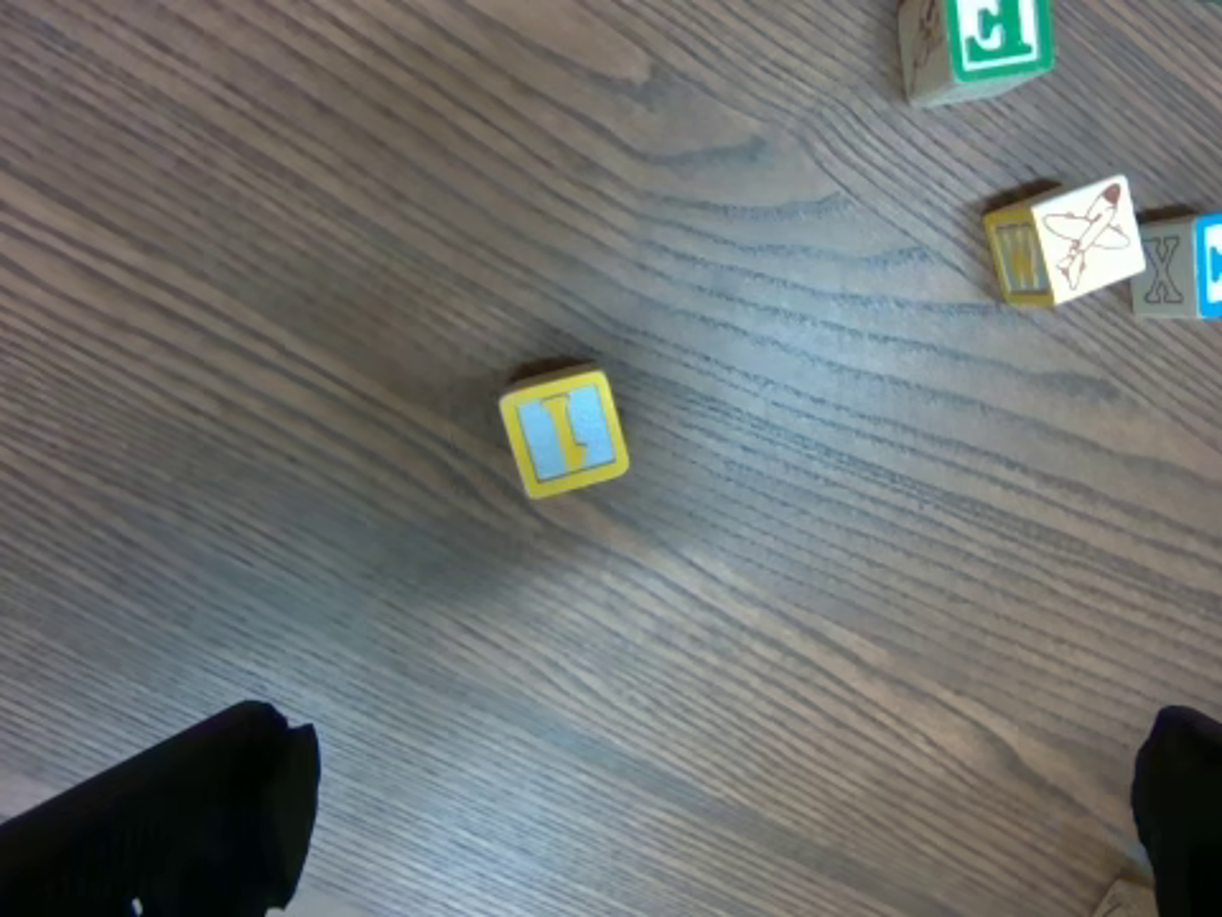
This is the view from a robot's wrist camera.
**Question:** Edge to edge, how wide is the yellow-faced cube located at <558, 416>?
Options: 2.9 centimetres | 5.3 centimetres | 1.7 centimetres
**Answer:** 2.9 centimetres

